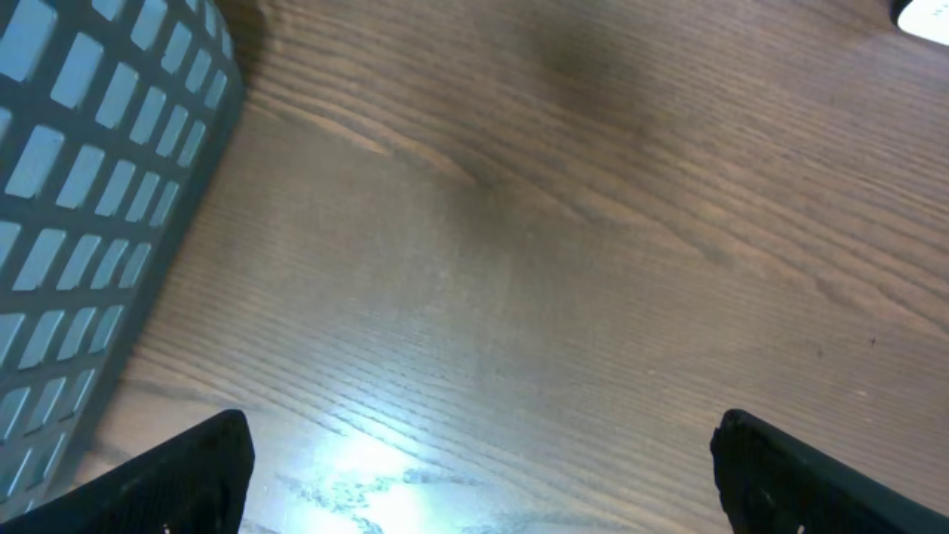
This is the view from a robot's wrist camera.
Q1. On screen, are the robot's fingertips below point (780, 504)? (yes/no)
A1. No.

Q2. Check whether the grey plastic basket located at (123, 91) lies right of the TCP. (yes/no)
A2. no

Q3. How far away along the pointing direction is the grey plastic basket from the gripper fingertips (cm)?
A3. Still 14.0 centimetres.

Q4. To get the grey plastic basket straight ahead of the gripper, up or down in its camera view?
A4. Up in the wrist-cam view.

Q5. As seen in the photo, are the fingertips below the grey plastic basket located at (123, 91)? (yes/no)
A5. Yes.

